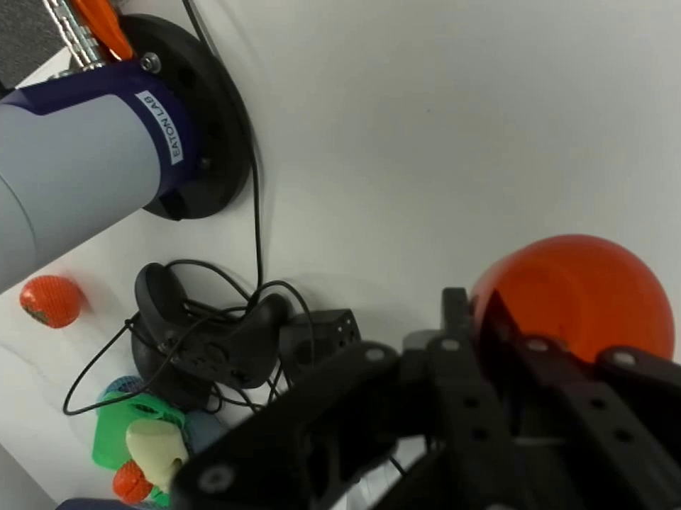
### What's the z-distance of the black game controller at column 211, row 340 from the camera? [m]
The black game controller at column 211, row 340 sits about 0.46 metres away.

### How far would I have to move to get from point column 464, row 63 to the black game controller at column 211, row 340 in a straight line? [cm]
Somewhere around 31 centimetres.

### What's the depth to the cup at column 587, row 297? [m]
Roughly 0.17 metres from the viewpoint.

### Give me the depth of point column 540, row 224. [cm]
It's about 33 centimetres away.

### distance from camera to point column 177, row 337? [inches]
The depth is 19 inches.

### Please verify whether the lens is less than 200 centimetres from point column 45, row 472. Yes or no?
yes

